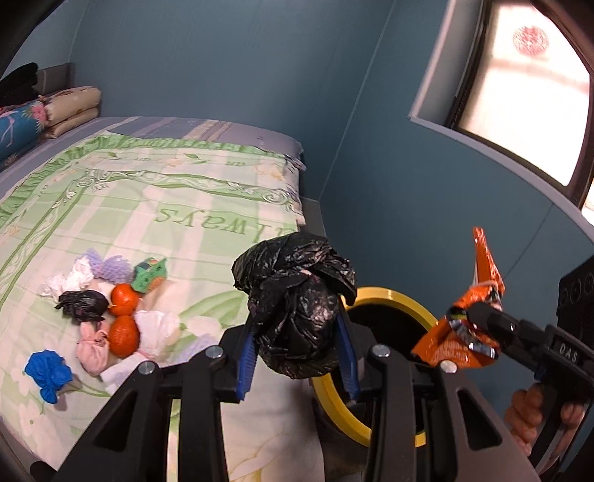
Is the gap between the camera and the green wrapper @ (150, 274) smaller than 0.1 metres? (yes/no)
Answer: no
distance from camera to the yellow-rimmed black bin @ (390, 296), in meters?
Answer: 0.377 metres
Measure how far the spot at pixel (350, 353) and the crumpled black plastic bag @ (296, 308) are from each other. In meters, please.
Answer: 0.030 metres
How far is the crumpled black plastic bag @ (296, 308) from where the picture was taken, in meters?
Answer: 0.096 metres
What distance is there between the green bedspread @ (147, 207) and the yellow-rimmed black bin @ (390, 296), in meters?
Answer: 0.576 metres
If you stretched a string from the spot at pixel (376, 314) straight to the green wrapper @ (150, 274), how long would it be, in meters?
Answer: 0.387 metres
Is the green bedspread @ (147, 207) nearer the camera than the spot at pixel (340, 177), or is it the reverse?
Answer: the green bedspread @ (147, 207)
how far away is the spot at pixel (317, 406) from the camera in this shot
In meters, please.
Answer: 0.265 metres
